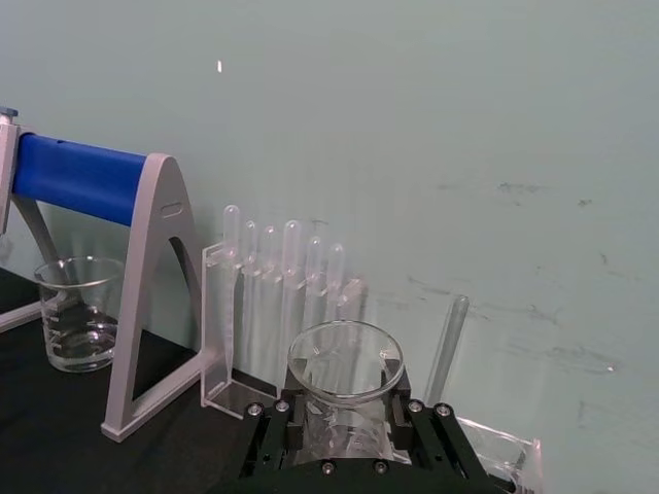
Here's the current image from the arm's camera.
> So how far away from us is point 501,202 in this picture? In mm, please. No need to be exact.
The camera is 334mm from point 501,202.
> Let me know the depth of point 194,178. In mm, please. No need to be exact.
That's 474mm.
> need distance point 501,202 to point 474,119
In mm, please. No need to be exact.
Roughly 71mm.
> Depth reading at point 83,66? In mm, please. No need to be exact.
Close to 505mm.
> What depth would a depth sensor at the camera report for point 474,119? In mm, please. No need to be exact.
327mm or so.
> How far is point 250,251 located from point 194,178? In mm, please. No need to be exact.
Straight line: 141mm.
